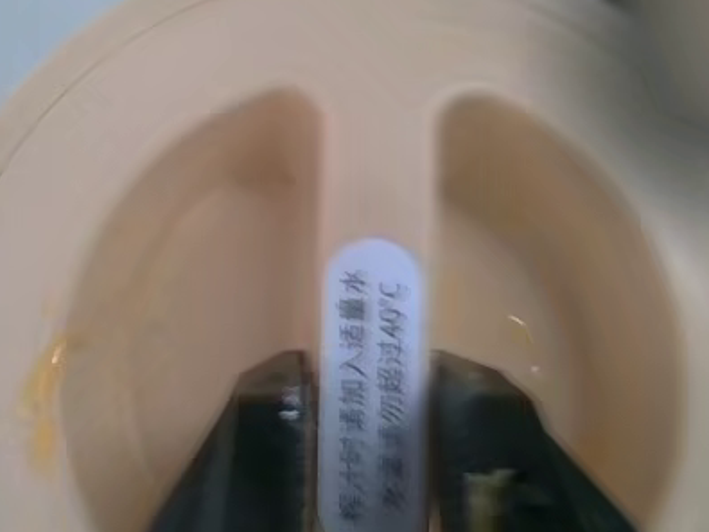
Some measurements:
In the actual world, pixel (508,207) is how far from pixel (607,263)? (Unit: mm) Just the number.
19
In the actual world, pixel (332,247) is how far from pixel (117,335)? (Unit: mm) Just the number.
38
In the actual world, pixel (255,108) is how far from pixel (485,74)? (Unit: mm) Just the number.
37
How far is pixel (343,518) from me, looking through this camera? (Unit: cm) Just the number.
8.7
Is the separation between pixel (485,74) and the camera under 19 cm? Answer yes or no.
yes
